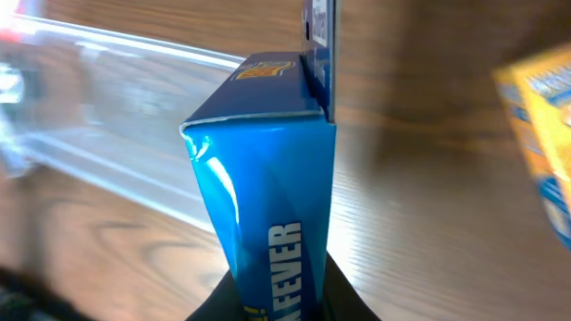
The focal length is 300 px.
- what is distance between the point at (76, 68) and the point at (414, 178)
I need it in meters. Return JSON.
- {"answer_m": 0.420}
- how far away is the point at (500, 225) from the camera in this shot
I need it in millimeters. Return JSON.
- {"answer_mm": 246}
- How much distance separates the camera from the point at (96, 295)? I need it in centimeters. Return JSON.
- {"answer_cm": 45.9}
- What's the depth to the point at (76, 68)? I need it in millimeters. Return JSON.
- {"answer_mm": 379}
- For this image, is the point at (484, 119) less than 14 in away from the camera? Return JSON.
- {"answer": true}
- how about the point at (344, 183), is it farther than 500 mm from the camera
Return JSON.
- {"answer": false}
